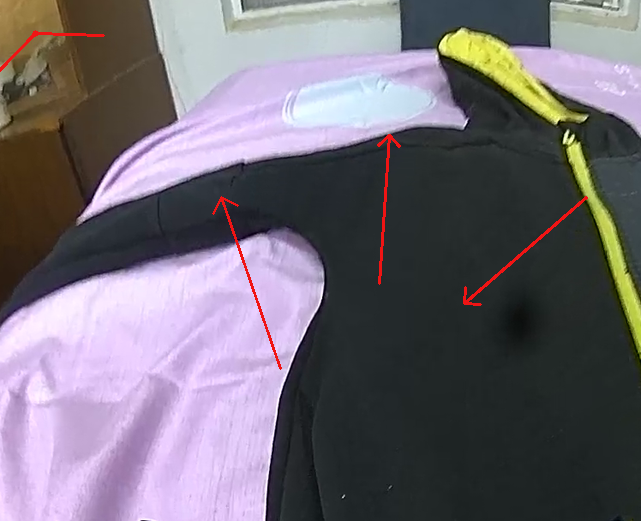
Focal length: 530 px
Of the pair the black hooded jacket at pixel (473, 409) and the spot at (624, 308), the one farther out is the spot at (624, 308).
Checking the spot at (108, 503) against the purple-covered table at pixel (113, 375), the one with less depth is the spot at (108, 503).
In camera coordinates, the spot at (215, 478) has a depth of 217mm.
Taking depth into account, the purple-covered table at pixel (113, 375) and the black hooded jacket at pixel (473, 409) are 195mm apart.
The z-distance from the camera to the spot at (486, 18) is 1245mm.
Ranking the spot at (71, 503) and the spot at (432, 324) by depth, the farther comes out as the spot at (432, 324).
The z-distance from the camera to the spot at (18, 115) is 1212mm.
